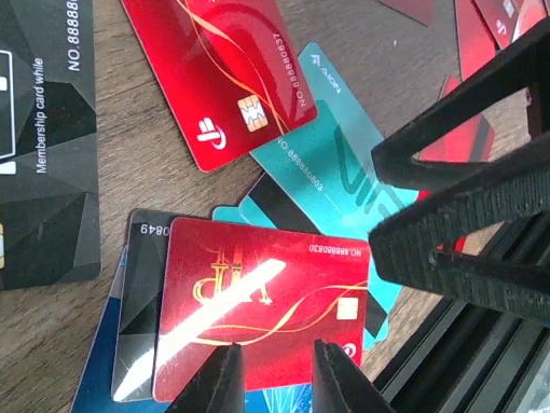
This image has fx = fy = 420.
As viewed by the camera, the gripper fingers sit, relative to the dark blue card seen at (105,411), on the right.
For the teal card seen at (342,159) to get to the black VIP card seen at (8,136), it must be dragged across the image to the left.
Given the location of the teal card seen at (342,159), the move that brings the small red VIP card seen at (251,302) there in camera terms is 3.4 cm to the right, 5.1 cm up and 2.7 cm forward.
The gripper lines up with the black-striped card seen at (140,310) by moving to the left.
